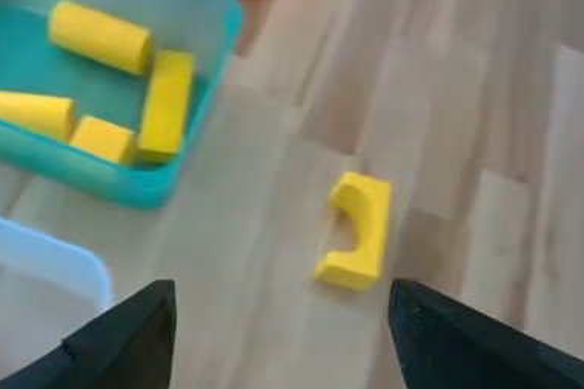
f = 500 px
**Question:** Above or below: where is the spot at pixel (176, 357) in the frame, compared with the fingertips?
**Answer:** Below

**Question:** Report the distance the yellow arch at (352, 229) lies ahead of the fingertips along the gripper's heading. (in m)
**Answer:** 0.189 m

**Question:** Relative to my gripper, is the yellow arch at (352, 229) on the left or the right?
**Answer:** Right

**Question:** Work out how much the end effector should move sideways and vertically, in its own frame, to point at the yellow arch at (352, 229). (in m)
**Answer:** Right 0.055 m / down 0.056 m

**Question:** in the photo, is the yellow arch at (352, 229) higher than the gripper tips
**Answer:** Yes

